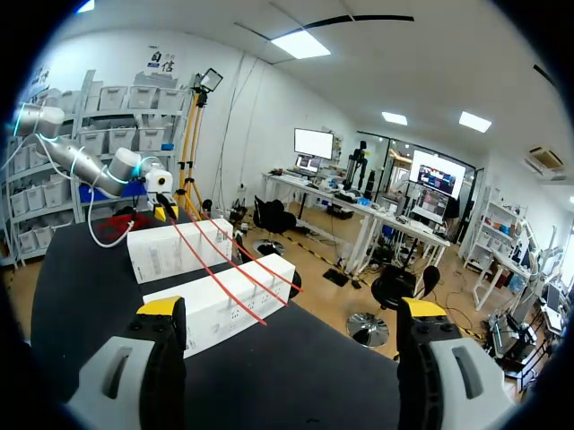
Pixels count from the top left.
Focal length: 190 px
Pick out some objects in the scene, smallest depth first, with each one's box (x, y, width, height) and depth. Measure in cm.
- white cardboard box: [144, 254, 151, 104]; 23.6 cm
- white cardboard box: [127, 219, 105, 64]; 34.4 cm
- black swivel chair: [235, 233, 67, 66]; 105.7 cm
- black swivel chair: [347, 265, 93, 83]; 115.2 cm
- computer monitor: [409, 150, 56, 49]; 142.6 cm
- white desk: [263, 174, 187, 101]; 166.6 cm
- black swivel chair: [253, 196, 44, 59]; 193.6 cm
- computer monitor: [294, 128, 40, 31]; 242.8 cm
- computer monitor: [296, 155, 25, 18]; 255.8 cm

